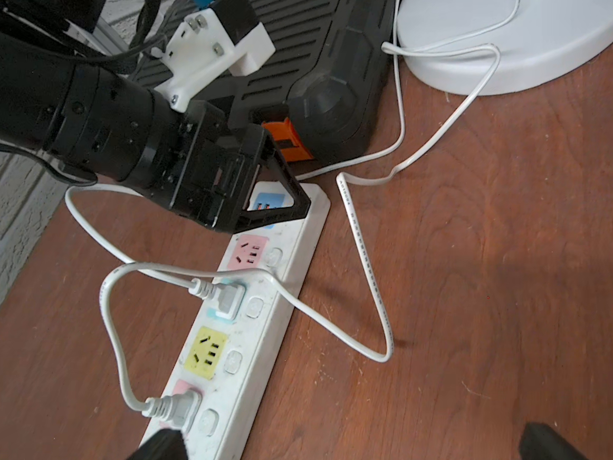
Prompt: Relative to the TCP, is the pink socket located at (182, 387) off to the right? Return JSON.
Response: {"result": false}

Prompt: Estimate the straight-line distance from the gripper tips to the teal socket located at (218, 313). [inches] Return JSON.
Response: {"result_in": 8.7}

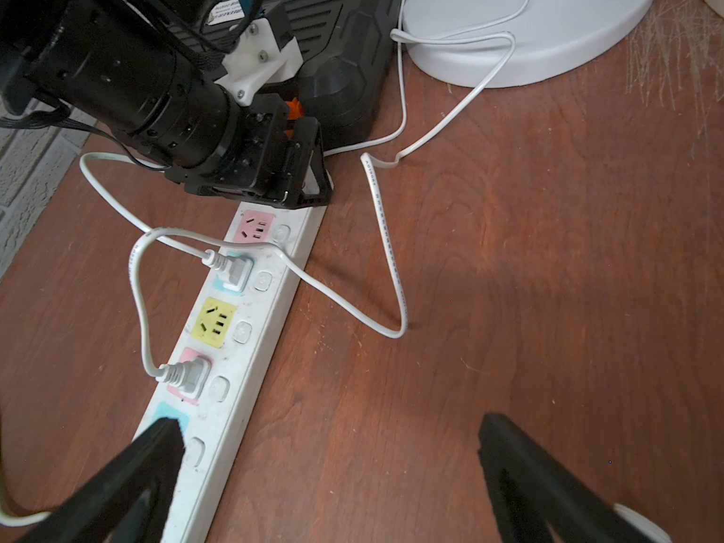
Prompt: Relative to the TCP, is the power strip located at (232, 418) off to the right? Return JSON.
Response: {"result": false}

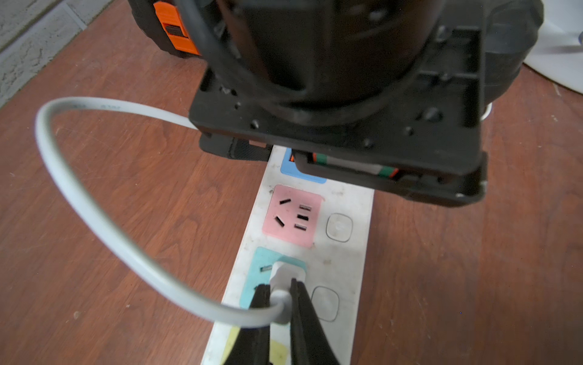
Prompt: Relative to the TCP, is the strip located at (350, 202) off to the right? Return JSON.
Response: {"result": true}

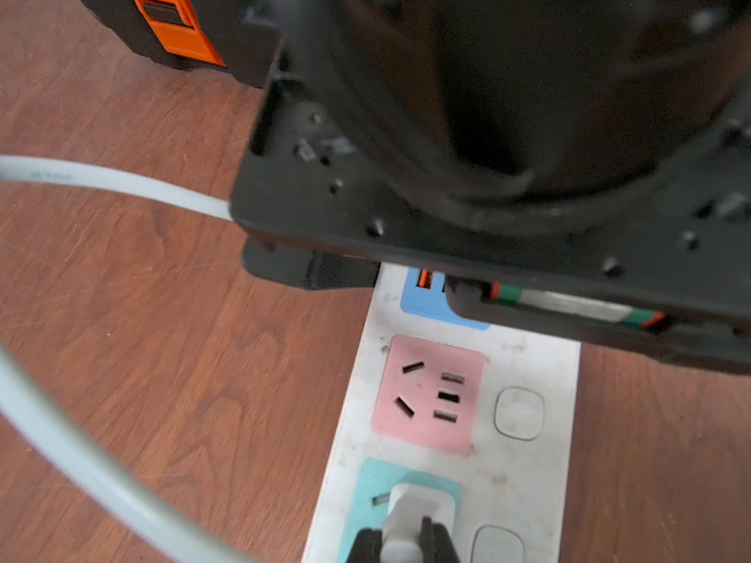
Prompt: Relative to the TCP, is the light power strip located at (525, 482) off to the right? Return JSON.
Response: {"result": true}

